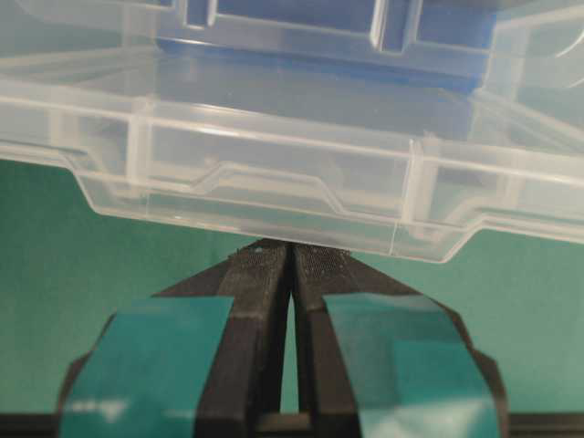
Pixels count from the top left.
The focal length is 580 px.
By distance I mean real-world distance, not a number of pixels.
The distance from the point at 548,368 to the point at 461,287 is 69 millimeters.
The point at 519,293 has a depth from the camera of 313 millimeters.
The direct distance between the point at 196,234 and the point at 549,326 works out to 200 millimeters.
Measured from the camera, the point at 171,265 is 328 millimeters away.
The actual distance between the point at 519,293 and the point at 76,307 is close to 251 millimeters.
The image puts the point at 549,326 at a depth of 316 millimeters.
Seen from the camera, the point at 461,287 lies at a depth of 316 millimeters.
